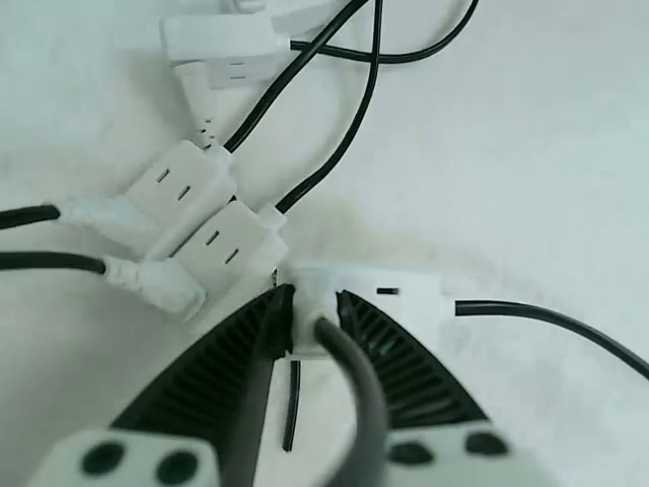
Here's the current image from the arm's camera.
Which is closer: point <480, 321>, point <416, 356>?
point <416, 356>
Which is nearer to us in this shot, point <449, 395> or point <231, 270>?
point <449, 395>
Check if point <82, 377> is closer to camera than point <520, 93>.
yes
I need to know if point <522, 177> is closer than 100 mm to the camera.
no
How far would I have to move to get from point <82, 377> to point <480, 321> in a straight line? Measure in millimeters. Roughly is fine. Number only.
165
